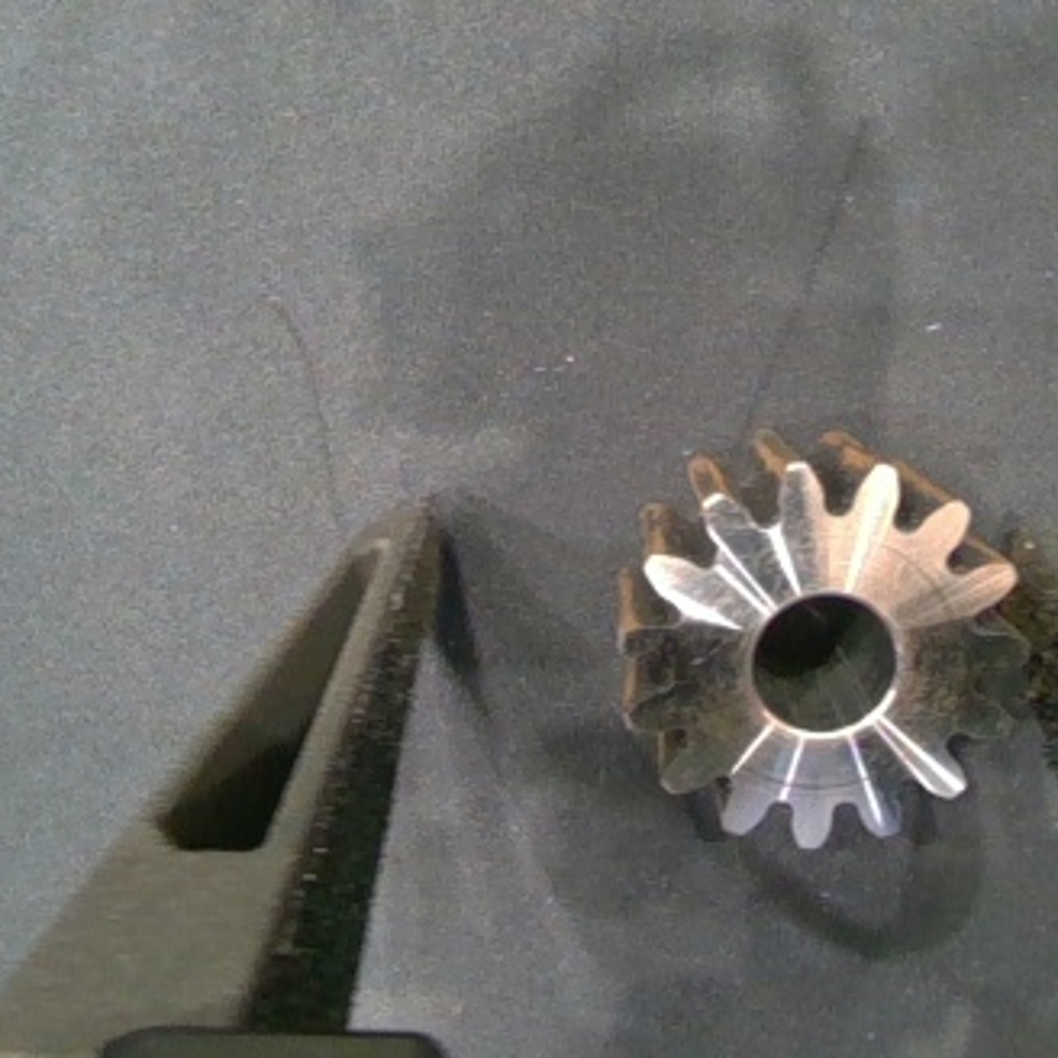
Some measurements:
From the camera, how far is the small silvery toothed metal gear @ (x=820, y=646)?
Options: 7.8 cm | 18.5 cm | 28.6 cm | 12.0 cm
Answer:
12.0 cm
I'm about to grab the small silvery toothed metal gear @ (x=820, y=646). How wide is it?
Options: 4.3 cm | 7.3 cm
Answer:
4.3 cm
